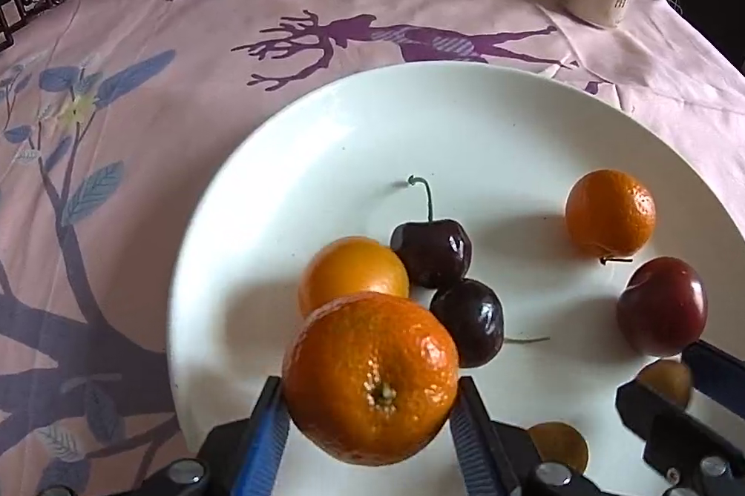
If you rotated the image a half turn, which side of the mandarin at (x=608, y=206) would the orange at (x=369, y=374) be on, left or right?
Answer:
right
If the mandarin at (x=608, y=206) were slid straight toward the orange at (x=369, y=374), would it move left or right across the image?
Answer:
left
Suppose a laser rangefinder on the camera measures both. Which reflection returns sooner, the mandarin at (x=608, y=206) or the orange at (x=369, y=374)?
Answer:
the orange
Dragging both straight at the camera, does the mandarin at (x=608, y=206) reach it before the orange at (x=369, y=374)?
Answer:
no
